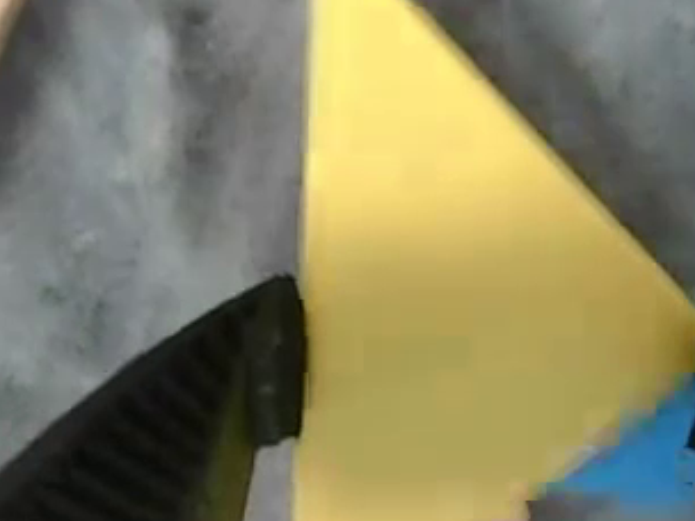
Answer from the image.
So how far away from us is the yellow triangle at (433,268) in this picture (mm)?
approximately 114 mm

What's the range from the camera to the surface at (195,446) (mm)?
approximately 99 mm

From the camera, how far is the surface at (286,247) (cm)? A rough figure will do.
approximately 13 cm

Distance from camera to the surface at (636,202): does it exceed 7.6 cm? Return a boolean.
true

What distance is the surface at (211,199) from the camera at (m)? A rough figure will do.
approximately 0.13 m

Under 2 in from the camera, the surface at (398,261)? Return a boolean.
false

